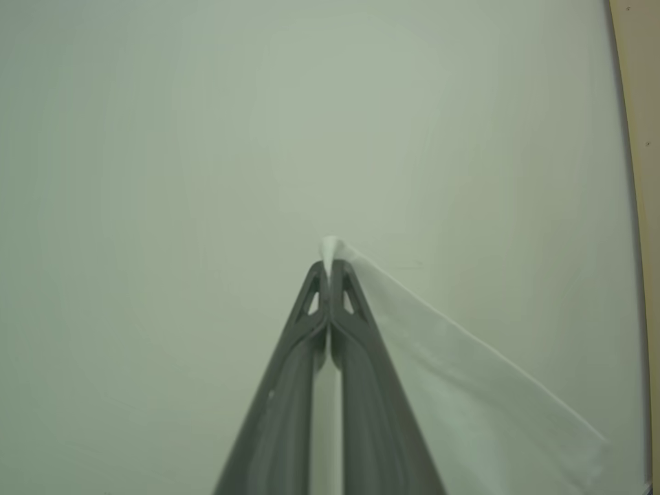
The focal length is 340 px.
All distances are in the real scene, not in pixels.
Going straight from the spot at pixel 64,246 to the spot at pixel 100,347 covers 118 mm.
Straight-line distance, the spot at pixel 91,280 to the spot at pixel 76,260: 27 mm.
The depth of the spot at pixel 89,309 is 350 mm.
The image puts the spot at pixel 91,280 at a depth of 353 mm.
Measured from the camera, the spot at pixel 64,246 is 348 mm away.
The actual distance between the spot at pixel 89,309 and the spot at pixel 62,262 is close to 58 mm.
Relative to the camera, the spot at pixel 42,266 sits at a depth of 338 mm.
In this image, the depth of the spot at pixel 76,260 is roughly 350 mm.
